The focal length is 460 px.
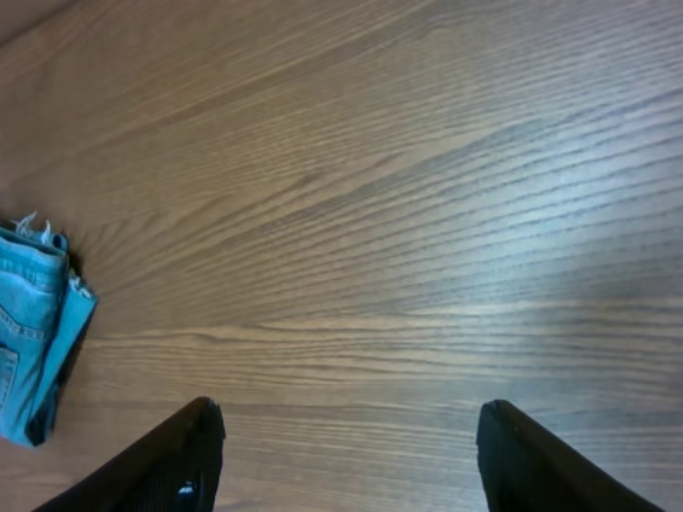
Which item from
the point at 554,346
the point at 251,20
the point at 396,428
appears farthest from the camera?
the point at 251,20

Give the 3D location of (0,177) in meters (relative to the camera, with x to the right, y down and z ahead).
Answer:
(-0.440, -0.102, 0.596)

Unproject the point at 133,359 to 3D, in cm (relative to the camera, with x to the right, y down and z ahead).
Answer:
(-22.2, 11.0, 49.4)

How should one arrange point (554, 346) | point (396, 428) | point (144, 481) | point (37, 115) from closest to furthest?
point (144, 481)
point (554, 346)
point (396, 428)
point (37, 115)

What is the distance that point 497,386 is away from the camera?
0.322m

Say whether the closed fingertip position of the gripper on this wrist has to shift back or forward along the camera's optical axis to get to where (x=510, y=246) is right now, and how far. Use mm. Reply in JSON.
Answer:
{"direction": "forward", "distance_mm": 219}

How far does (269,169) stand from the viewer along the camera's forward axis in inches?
15.86

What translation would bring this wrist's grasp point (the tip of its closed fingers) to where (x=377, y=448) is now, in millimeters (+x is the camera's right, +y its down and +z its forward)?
(28, 119, 271)

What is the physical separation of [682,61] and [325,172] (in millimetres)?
246

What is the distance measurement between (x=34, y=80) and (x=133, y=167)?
20.6 centimetres

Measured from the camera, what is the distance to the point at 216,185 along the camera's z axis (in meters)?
0.431

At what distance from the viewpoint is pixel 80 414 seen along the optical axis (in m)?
0.539

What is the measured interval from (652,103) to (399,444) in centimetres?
29.1

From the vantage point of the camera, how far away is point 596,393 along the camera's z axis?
11.53 inches

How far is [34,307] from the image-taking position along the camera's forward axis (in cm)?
49.2

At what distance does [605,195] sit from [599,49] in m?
0.092

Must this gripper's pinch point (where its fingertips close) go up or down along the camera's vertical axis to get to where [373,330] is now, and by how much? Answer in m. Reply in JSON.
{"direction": "down", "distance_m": 0.024}

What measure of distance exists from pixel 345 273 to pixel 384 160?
0.095 m

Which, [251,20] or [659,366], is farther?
[251,20]

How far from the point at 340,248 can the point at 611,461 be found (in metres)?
0.236

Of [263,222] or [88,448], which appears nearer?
[263,222]

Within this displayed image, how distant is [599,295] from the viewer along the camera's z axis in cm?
29.0

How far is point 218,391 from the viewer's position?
441mm

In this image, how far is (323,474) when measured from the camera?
1.281 ft

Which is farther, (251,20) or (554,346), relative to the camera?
(251,20)

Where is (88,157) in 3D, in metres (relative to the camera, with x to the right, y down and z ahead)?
(-0.281, -0.110, 0.515)

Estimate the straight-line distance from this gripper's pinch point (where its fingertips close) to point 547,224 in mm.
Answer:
254
